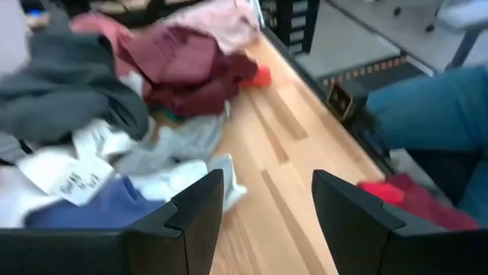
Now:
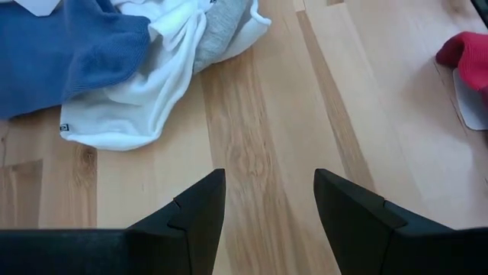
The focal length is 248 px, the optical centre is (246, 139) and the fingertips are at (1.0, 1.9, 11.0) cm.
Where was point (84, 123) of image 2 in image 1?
out of view
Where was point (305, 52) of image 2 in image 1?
[272, 201]
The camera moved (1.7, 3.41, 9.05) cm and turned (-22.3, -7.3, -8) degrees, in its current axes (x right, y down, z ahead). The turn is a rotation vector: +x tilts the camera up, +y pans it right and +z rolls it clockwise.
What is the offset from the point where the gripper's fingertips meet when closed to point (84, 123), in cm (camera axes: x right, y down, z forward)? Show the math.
In image 1: out of view, so can't triangulate
Estimated depth ≈ 17.8 cm
Right of the camera ≈ -11.8 cm
Down from the camera ≈ -1.2 cm
Offset = (right, down, depth) - fingertips = (-11.8, -1.2, 17.8) - (1.0, 1.9, 11.0) = (-12.8, -3.1, 6.8) cm
Is that point where the fingertips would close? no
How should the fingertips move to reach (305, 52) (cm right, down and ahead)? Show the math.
In image 1: (272, 201)
Lens distortion: small
Corrected for the turn = (272, 201) rotated by (22.3, 7.3, 8) degrees = (302, 109)
Shift in y = 109 - 52 = 57 px
Pixels from centre = 109 - 139 = -30 px
Depth = (focal length × move down - pixels from centre × move ahead) / shift = (248 × 3.41 - (-30) × 9.05) / 57 = (845.68 - (-271.5)) / 57 = 1117.18 / 57 = 19.6 cm
Right of the camera = (x - centre x) × depth / focal length = (305 - 246) × 19.6 / 248 = 4.7 cm
Down from the camera = (y - centre y) × depth / focal length = (52 - 139) × 19.6 / 248 = -6.9 cm
Offset = (right, down, depth) - fingertips = (4.7, -6.9, 19.6) - (1.0, 1.9, 11.0) = (3.7, -8.8, 8.6) cm
Is that point where the fingertips would close? no
